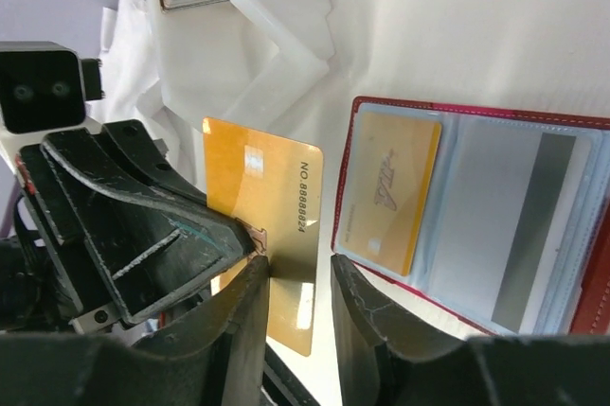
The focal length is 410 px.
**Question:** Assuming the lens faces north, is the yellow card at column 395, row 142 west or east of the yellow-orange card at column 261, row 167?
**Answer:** east

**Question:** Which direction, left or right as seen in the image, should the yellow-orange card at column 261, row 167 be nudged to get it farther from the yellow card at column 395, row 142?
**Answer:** left

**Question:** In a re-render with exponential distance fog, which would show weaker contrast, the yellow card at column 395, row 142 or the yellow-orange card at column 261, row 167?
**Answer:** the yellow card

